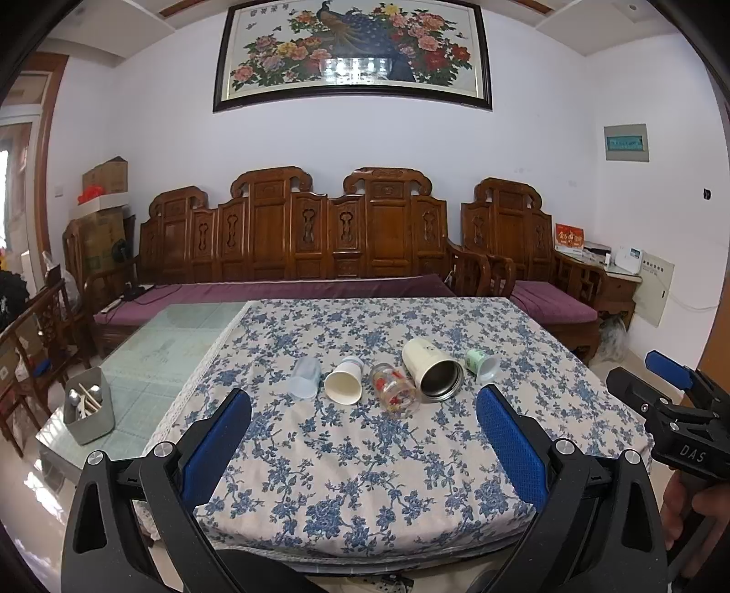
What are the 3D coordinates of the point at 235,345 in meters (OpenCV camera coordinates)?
(-0.350, 0.093, 0.701)

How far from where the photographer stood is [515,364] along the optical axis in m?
0.62

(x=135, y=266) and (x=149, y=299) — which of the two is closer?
(x=149, y=299)

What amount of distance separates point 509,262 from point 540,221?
86.3 centimetres

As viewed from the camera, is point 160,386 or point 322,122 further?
point 322,122

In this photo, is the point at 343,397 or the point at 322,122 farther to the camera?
the point at 322,122

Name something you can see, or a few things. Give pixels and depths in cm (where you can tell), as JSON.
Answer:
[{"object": "grey holder", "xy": [89, 410]}, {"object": "framed peacock painting", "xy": [354, 52]}, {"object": "carved wooden sofa", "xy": [292, 236], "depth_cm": 160.4}, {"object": "cream steel-lined tumbler", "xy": [431, 369]}, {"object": "clear plastic cup", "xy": [305, 377]}, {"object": "white paper cup", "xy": [345, 381], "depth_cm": 51.3}]

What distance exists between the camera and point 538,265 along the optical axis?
1631mm

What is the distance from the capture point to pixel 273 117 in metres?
1.40

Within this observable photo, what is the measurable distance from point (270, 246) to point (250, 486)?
4.901 feet

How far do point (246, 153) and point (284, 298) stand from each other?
1019 mm

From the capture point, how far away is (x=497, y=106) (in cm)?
136.5

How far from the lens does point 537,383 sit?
0.54 m

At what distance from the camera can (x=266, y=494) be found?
0.32 metres

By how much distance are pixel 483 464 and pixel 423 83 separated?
1.92 meters

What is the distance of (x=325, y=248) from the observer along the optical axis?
5.304 feet

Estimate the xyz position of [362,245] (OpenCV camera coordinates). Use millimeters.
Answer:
(-16, -382, 1614)

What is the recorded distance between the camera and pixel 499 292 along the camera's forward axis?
44.90 inches
